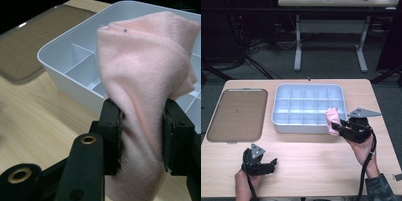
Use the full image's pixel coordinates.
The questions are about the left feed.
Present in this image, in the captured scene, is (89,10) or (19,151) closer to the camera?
(19,151)

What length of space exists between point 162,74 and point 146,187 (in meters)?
0.054

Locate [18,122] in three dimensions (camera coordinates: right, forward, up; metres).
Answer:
(-0.137, 0.324, -0.037)

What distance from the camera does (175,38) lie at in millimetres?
82

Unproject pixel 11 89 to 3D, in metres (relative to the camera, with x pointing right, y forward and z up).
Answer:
(-0.176, 0.386, 0.021)

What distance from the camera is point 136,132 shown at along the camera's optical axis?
8.4 cm

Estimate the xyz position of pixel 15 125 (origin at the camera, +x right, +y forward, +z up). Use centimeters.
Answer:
(-14.0, 32.2, -4.1)

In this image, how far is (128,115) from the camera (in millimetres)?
86

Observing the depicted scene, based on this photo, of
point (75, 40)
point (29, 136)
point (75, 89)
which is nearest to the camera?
point (75, 89)

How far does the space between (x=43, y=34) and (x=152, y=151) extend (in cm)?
50.7

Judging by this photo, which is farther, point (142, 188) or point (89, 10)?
point (89, 10)

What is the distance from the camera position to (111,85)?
0.297 ft

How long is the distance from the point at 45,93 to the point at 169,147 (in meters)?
0.314

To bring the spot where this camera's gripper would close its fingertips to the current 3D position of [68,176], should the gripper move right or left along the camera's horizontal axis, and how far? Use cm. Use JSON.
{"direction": "left", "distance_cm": 3.2}

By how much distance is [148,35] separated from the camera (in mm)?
83

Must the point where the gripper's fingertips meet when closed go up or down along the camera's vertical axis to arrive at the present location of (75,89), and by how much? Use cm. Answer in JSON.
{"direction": "up", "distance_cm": 2.3}

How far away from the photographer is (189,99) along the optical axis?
0.709ft

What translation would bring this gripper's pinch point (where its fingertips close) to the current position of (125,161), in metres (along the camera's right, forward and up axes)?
(-0.011, -0.026, -0.022)

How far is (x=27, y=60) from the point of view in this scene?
442mm

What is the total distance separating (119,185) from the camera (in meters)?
0.088

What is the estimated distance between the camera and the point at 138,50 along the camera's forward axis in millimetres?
85

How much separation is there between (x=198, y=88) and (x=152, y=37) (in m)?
0.245

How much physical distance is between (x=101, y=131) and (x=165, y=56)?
0.142ft

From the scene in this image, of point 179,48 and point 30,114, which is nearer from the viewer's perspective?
point 179,48

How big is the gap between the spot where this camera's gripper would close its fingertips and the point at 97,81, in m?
0.240

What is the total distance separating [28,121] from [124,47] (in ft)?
0.900

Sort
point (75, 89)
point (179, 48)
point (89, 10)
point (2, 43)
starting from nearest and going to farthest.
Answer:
point (179, 48)
point (75, 89)
point (2, 43)
point (89, 10)
